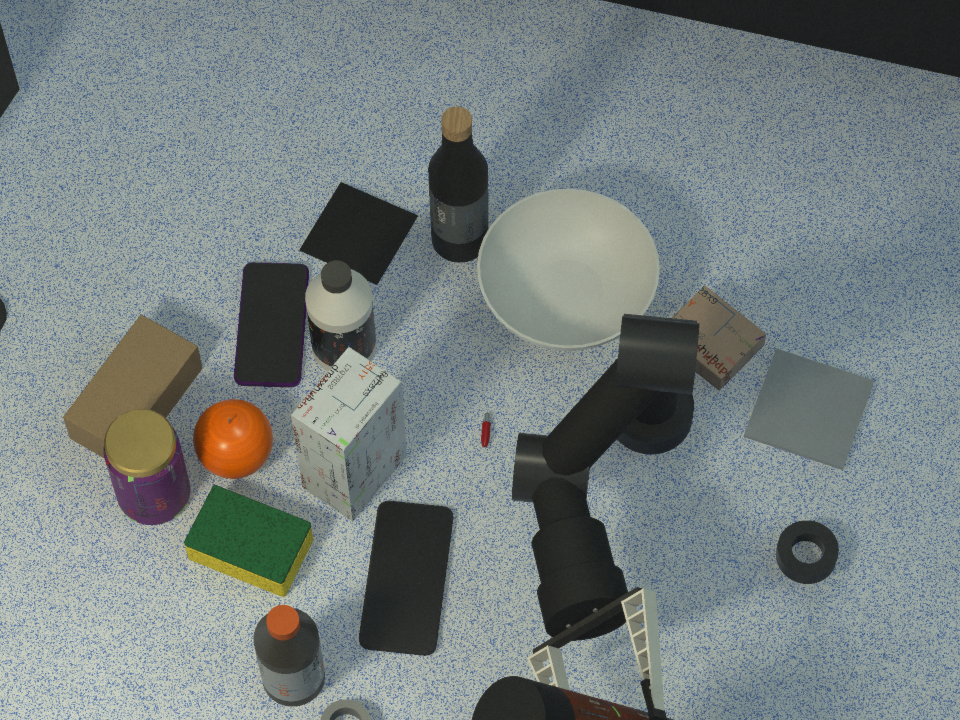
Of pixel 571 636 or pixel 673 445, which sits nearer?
pixel 571 636

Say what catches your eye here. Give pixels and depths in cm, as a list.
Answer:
- box (134,381): 273.8 cm

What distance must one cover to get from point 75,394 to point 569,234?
0.535 m

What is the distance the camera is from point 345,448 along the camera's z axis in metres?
2.576

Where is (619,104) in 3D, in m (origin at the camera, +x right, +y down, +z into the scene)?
(0.150, -0.274, 2.944)

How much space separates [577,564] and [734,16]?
0.732 meters

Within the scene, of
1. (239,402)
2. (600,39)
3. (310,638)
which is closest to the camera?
(310,638)

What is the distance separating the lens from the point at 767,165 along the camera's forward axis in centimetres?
290.7

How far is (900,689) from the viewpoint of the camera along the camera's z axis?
263.8 centimetres

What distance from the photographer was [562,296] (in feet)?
9.293

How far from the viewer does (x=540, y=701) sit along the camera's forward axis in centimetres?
235.2

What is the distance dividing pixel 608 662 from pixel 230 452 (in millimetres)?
422

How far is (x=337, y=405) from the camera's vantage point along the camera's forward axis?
8.516 ft

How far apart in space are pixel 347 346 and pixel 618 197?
352 millimetres

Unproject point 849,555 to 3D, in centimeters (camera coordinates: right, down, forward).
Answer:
(36.4, 19.2, 270.2)

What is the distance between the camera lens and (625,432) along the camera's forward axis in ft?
8.956

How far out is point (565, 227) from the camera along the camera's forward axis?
9.362 ft

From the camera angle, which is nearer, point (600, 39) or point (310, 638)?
point (310, 638)
